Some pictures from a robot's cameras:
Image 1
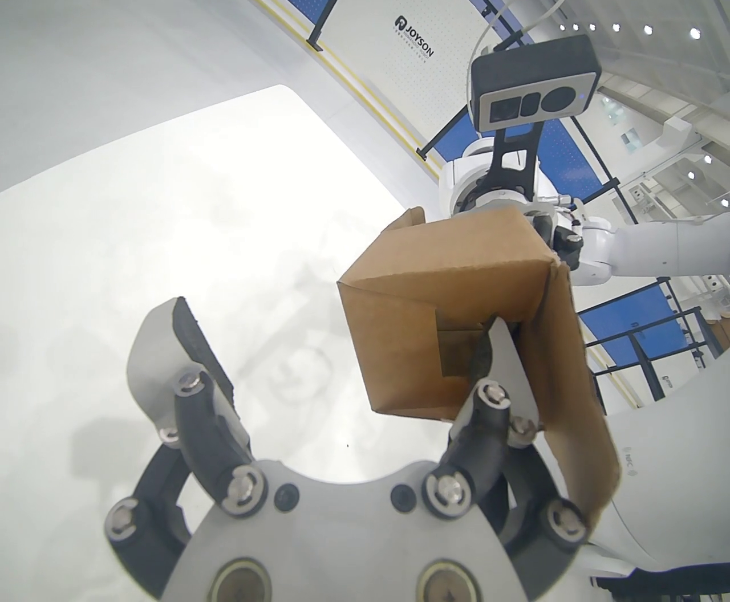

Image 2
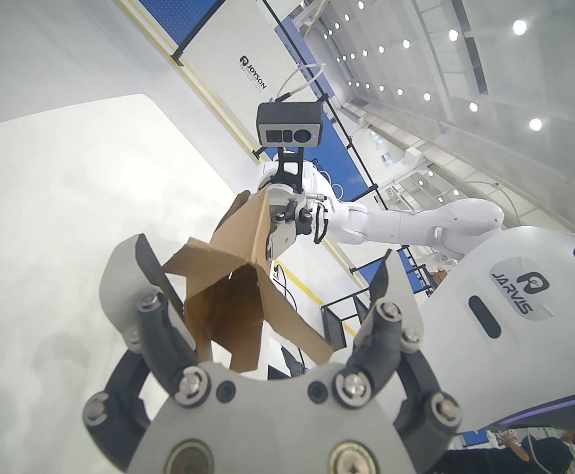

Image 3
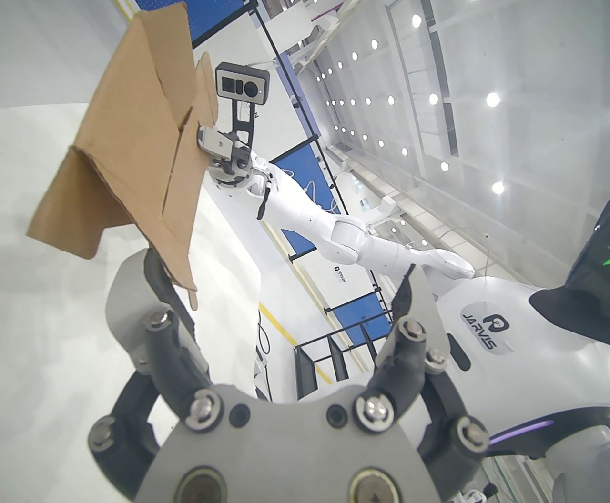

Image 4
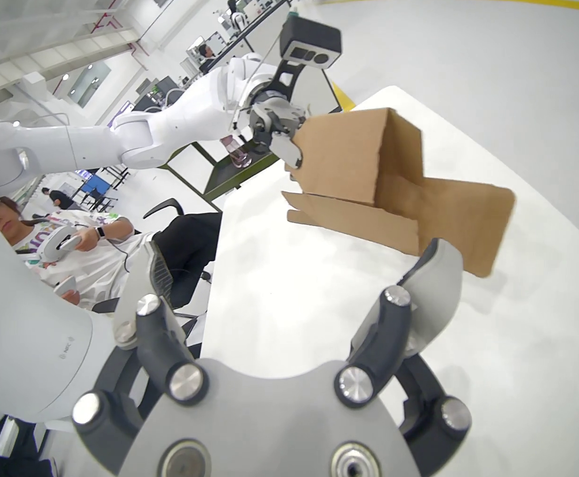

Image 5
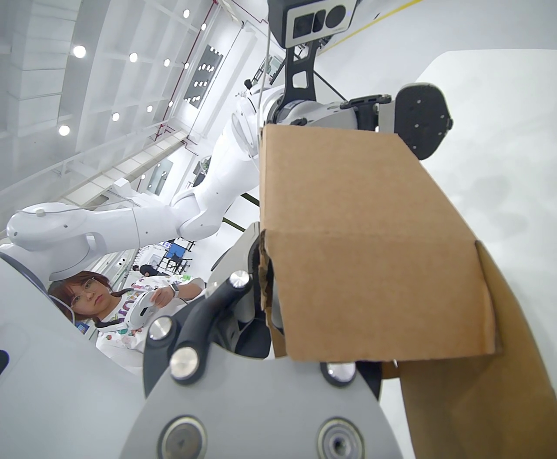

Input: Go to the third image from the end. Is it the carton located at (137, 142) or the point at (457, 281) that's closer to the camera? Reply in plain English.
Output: In the comparison between the carton located at (137, 142) and the point at (457, 281), the closer to the camera is the carton located at (137, 142).
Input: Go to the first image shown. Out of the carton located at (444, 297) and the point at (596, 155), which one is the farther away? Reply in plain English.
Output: Out of the carton located at (444, 297) and the point at (596, 155), the one further from the camera is the point at (596, 155).
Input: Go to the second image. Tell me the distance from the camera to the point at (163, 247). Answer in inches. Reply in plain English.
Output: Seen from the camera, the point at (163, 247) lies at a depth of 15.1 inches.
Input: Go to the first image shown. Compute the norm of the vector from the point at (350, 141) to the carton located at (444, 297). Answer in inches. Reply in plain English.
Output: In the real scene, the point at (350, 141) and the carton located at (444, 297) are separated by 88.6 inches, point to point.
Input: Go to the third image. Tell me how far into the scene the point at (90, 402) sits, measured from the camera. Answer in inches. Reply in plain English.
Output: The point at (90, 402) is at a depth of 8.3 inches.
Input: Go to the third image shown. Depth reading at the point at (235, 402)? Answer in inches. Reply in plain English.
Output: The image puts the point at (235, 402) at a depth of 2.4 inches.
